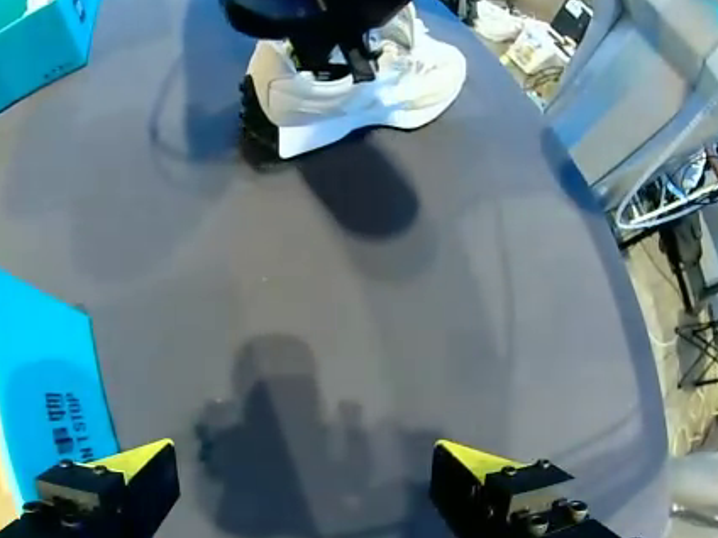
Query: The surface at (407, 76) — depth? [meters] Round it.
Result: 0.33 meters
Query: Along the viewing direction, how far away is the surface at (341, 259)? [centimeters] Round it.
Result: 32 centimeters
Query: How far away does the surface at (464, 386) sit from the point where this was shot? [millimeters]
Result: 306 millimeters
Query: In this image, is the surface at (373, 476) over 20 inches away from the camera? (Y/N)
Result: N
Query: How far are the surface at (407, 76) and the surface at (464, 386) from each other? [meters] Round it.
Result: 0.31 meters
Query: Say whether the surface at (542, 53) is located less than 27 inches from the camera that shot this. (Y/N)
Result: N
